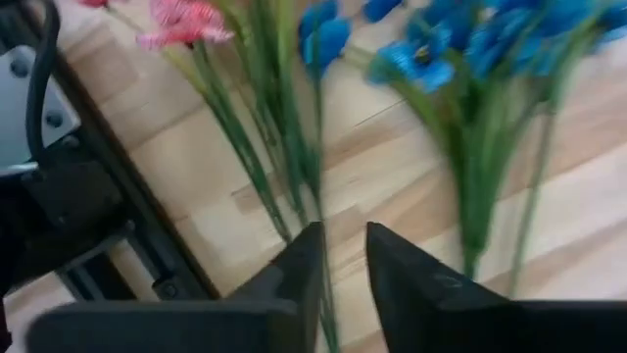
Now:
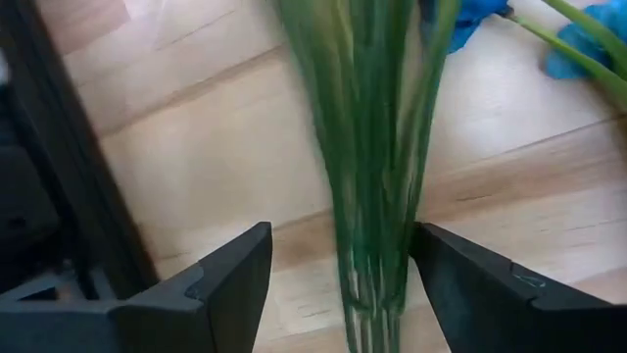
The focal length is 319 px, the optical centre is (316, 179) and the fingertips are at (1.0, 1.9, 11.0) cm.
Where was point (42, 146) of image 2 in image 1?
[103, 159]
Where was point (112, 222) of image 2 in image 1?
[146, 201]
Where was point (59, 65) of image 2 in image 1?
[99, 112]
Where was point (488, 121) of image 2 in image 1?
[345, 110]
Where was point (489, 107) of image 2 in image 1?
[343, 104]
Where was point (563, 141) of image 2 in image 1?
[382, 115]
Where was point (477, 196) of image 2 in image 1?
[345, 150]
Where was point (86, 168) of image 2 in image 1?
[126, 172]
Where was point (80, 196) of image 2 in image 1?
[127, 187]
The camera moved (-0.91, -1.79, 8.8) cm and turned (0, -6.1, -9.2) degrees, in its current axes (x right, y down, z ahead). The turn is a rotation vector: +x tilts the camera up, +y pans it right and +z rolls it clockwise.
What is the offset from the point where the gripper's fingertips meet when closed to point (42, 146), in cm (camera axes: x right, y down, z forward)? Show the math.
Match in image 1: (103, 159)
Lens distortion: small
Corrected for the turn = (103, 159) rotated by (0, 6.1, 9.2) degrees = (154, 131)
Disparity in x = 154 - 42 = 112 px
Pixels from centre = 154 - 316 = -162 px
Depth = (focal length * move right - pixels from centre * move ahead) / disparity = (319 * (-0.91) - (-162) * 8.8) / 112 = (-290.29 - (-1425.6)) / 112 = 1135.31 / 112 = 10.1 cm
Right of the camera = (x - centre x) * depth / focal length = (42 - 316) * 10.1 / 319 = -8.7 cm
Down from the camera = (y - centre y) * depth / focal length = (146 - 179) * 10.1 / 319 = -1.0 cm
From the fingertips = (right, down, depth) - fingertips = (-8.7, -1.0, 10.1) - (1.0, 1.9, 11.0) = (-9.7, -2.9, -0.9) cm
Would closing now pinch that exact spot? no
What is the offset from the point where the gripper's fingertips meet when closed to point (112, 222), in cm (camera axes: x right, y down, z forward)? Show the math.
Match in image 1: (146, 201)
Lens distortion: small
Corrected for the turn = (146, 201) rotated by (0, 6.1, 9.2) degrees = (186, 176)
Disparity in x = 186 - 112 = 74 px
Pixels from centre = 186 - 316 = -130 px
Depth = (focal length * move right - pixels from centre * move ahead) / disparity = (319 * (-0.91) - (-130) * 8.8) / 74 = (-290.29 - (-1144)) / 74 = 853.71 / 74 = 11.5 cm
Right of the camera ~ -7.5 cm
Down from the camera ~ 1.6 cm
From the fingertips = (right, down, depth) - fingertips = (-7.5, 1.6, 11.5) - (1.0, 1.9, 11.0) = (-8.5, -0.3, 0.5) cm
Would closing now pinch that exact spot? no
